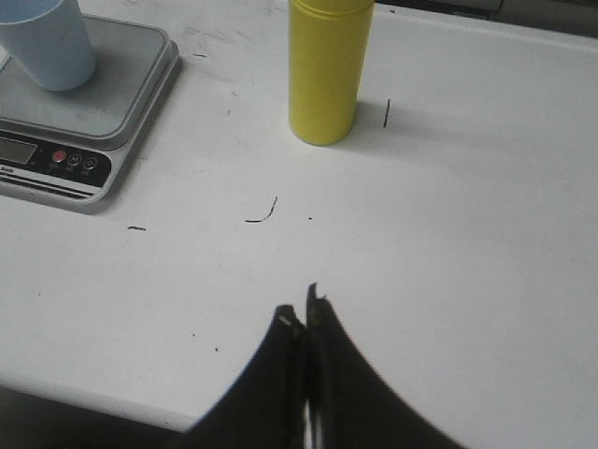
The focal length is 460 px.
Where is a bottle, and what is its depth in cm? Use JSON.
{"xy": [329, 30], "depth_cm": 33.0}
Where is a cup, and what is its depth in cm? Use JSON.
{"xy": [44, 36], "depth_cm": 36.3}
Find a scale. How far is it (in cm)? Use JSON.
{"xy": [67, 142], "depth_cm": 42.0}
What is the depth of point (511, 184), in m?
0.425
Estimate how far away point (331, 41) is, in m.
0.338
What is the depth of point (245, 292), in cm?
36.8
